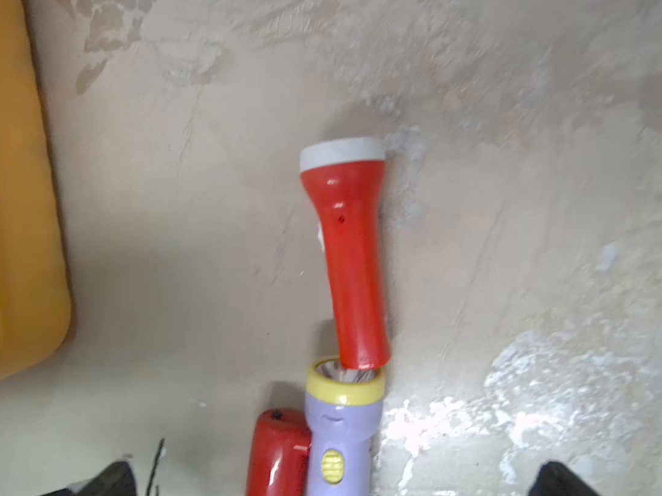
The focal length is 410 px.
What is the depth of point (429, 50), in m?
0.238
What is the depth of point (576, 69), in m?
0.220
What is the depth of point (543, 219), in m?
0.229
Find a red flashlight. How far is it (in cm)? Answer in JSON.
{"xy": [341, 167], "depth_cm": 20.8}
